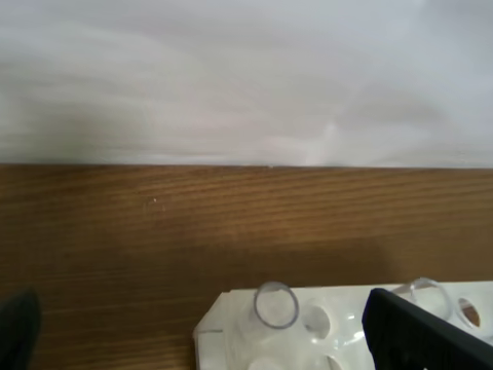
In this image, the test tube near [424, 292] sits on the gripper's right.
Along the tool axis, the test tube near [424, 292] sits beyond the tool tip by 6.9 cm.
